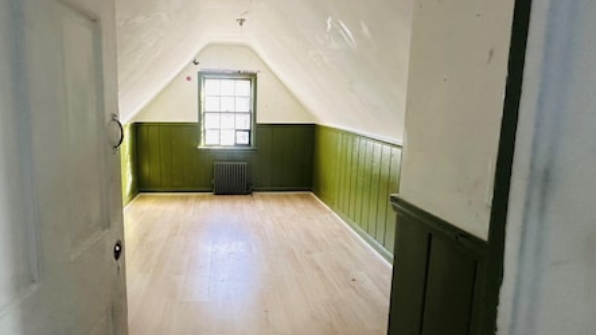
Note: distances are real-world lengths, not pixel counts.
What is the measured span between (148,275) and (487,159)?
2.65 m

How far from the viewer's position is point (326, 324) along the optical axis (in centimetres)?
233

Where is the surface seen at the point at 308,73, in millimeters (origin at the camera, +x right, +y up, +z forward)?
(88, 962, 3809)

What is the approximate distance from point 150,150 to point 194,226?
187 cm

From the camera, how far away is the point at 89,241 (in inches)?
33.0

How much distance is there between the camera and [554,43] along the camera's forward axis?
1.32ft

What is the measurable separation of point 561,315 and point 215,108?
5299mm

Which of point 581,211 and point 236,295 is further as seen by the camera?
point 236,295

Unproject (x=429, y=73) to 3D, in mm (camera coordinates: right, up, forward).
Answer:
(339, 249, 1026)

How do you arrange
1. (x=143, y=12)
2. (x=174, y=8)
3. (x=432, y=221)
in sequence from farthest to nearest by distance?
(x=174, y=8) → (x=143, y=12) → (x=432, y=221)

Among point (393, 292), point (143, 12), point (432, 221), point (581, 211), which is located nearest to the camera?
point (581, 211)

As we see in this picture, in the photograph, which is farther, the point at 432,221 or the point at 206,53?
the point at 206,53

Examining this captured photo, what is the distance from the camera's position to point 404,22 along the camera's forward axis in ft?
5.69

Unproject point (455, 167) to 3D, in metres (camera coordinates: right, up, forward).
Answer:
(0.36, 0.00, 0.93)

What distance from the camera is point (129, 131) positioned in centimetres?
483

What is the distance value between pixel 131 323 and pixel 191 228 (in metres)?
1.80

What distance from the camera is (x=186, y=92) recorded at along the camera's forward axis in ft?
17.0

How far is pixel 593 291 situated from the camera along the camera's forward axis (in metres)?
0.37

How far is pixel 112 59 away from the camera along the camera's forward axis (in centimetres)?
96

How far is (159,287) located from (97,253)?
1.92 m

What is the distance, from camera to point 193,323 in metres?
2.22

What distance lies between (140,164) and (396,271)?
15.7 ft

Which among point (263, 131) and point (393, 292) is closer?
point (393, 292)
